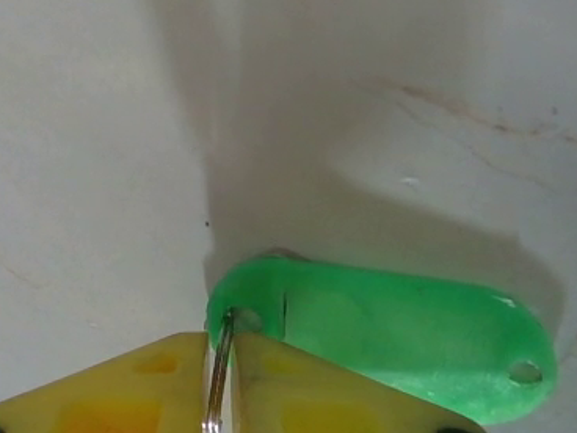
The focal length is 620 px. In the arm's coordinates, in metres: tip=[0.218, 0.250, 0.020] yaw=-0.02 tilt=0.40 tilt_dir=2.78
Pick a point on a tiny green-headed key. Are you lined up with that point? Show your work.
Tiny green-headed key: at (403, 338)
Going straight down, the gripper lands at: (240, 328)
Error right in the image ≈ 0.026 m
Error up in the image ≈ 0.008 m
Image right, in the arm's axes = (cos(yaw), sin(yaw)) = (cos(-0.02), sin(-0.02)) = (1.000, -0.020)
Image up, in the arm's axes = (-sin(yaw), cos(yaw)) = (0.020, 1.000)
Move = error right × image right + error up × image up = 0.026 × (1.000, -0.020) + 0.008 × (0.020, 1.000) = (0.026, 0.007) m
New position = tip + move = (0.218, 0.250) + (0.026, 0.007) = (0.244, 0.257) m
Distance to move = √(0.026² + 0.007²) = 0.027 m
Lined up (within 0.02 m)? 0.027 ≥ 0.02, so no
